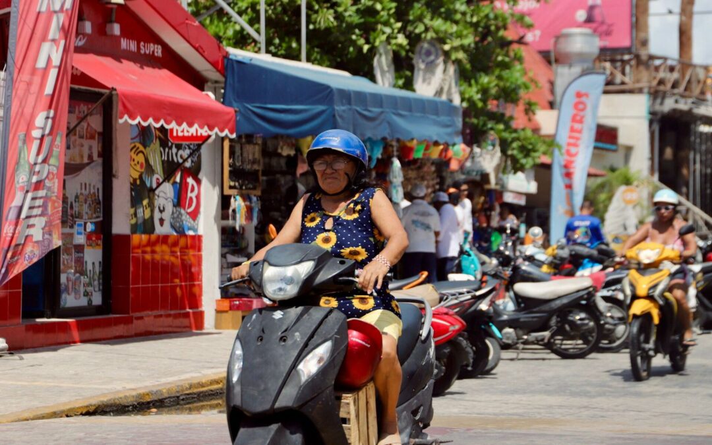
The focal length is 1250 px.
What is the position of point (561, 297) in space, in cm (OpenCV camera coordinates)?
(224, 82, 1366)

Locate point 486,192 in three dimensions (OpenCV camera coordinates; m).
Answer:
(2.69, -0.62, 25.81)

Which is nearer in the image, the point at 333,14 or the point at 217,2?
the point at 217,2

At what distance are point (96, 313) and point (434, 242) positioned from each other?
6.21 meters

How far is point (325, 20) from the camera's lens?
20.6m

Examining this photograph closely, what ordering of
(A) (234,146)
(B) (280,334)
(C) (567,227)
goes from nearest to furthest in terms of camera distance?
(B) (280,334)
(A) (234,146)
(C) (567,227)

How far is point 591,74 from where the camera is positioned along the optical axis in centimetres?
2562

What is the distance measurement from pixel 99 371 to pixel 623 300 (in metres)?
6.76

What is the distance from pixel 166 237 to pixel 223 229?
59.8 inches

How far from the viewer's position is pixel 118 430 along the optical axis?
7926 mm

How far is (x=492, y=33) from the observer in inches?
894

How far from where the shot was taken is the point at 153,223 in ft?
45.5

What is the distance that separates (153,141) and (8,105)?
3.54 meters

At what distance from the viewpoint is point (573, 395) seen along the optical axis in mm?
10836

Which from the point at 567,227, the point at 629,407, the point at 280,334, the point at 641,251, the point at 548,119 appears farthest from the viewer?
the point at 548,119

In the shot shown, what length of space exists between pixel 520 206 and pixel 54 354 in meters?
22.4

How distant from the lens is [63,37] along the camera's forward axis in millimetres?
10898

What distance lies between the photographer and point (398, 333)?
5875 millimetres

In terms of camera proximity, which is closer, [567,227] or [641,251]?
[641,251]

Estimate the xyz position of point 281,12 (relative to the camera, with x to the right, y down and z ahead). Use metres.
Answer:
(-1.25, -3.53, 21.11)

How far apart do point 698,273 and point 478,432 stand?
860cm

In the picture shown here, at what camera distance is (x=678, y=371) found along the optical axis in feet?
41.4
